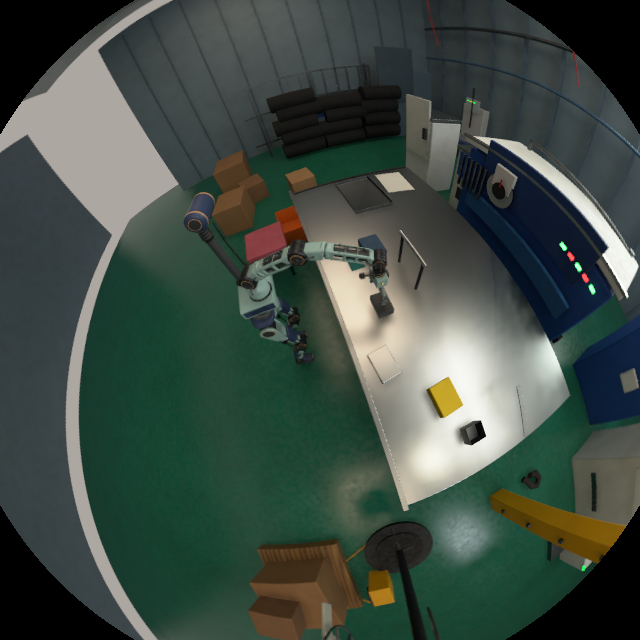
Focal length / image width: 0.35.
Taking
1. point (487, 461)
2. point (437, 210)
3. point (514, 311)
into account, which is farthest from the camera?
point (437, 210)

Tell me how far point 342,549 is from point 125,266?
675.3cm

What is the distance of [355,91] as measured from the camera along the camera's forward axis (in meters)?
2.976

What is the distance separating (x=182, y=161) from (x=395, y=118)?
5.622 m

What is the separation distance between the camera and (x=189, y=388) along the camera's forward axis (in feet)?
7.417

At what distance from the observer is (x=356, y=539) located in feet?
4.277

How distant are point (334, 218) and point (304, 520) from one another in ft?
8.984

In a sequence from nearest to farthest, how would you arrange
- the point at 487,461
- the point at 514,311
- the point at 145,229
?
the point at 487,461
the point at 514,311
the point at 145,229

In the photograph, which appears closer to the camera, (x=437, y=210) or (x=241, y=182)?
(x=437, y=210)

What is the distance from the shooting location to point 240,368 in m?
2.254

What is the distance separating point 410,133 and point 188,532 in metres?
6.200

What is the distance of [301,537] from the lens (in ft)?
4.538

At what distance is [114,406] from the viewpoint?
2.356 meters

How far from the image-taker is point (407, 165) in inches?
117.10

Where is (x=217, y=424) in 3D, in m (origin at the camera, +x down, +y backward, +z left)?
(1.113, -2.022, 1.092)

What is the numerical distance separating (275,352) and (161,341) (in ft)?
6.169

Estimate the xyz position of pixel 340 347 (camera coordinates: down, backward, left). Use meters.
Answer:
(0.268, -2.153, -0.200)

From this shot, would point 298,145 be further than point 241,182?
Yes

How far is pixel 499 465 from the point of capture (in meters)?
1.303

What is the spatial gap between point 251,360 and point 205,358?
64.7cm

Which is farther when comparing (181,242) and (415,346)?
(181,242)

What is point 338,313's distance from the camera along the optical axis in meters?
1.314

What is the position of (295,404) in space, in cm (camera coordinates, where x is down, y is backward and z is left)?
(79.7, -199.2, 23.1)
